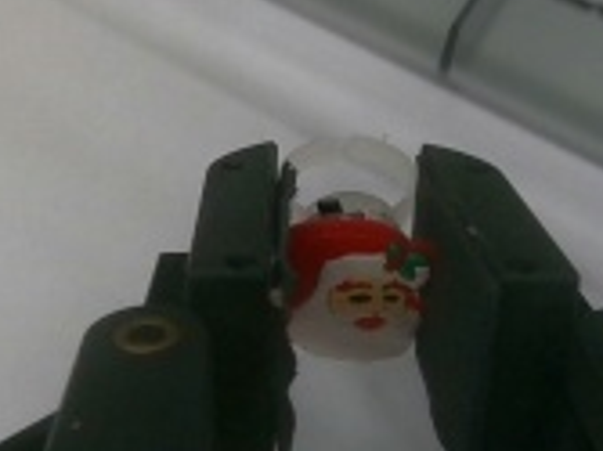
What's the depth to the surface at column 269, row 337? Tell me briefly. Approximately 0.078 m.
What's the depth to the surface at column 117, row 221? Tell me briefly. Approximately 0.151 m.
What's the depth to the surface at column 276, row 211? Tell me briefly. Approximately 0.090 m.
